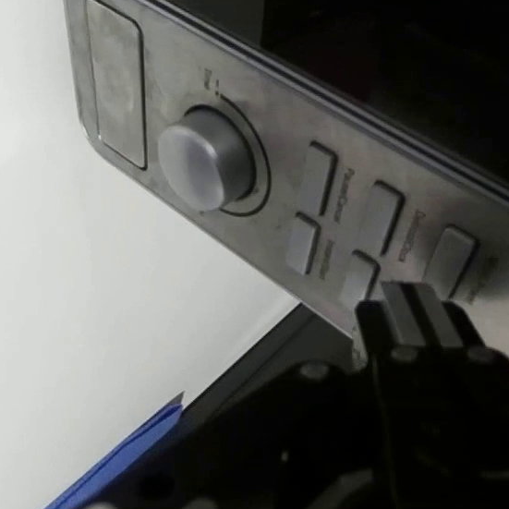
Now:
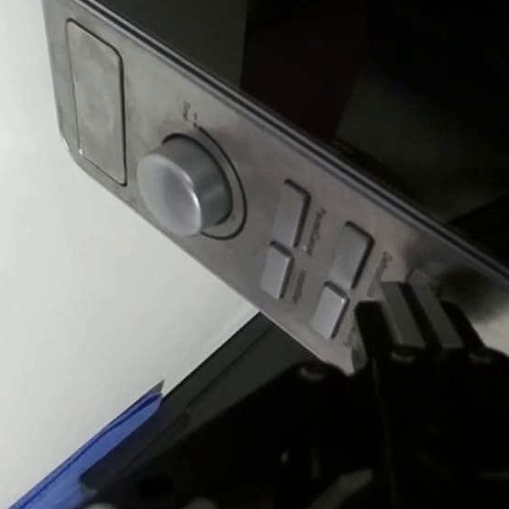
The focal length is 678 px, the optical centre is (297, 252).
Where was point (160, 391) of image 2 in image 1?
[179, 403]
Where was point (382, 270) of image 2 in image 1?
[415, 230]
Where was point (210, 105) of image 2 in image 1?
[232, 69]
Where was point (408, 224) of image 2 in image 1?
[442, 175]
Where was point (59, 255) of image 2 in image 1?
[79, 252]
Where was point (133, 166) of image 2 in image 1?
[153, 146]
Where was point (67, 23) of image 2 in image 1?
[87, 0]
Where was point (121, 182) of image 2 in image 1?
[141, 166]
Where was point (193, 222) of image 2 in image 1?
[216, 196]
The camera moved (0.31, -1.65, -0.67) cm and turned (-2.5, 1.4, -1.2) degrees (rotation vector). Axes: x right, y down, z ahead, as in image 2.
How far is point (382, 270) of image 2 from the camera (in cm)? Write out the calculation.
Match in image 1: (415, 230)
Lens distortion: small
Corrected for the turn = (415, 230) rotated by (2.5, -1.4, 1.2) degrees = (399, 203)
Shift in y = 203 - 270 = -67 px
Pixels from centre = 203 - 252 = -49 px
Depth = (focal length * move down - pixels from centre * move ahead) / shift = (678 * (-1.65) - (-49) * (-0.67)) / (-67) = (-1118.7 - 32.83) / (-67) = -1151.53 / (-67) = 17.2 cm
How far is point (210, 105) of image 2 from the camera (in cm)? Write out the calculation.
Match in image 1: (232, 69)
Lens distortion: small
Corrected for the turn = (232, 69) rotated by (2.5, -1.4, 1.2) degrees = (219, 35)
Shift in y = 35 - 105 = -70 px
Pixels from centre = 35 - 252 = -217 px
Depth = (focal length * move down - pixels from centre * move ahead) / shift = (678 * (-1.65) - (-217) * (-0.67)) / (-70) = (-1118.7 - 145.39) / (-70) = -1264.09 / (-70) = 18.1 cm
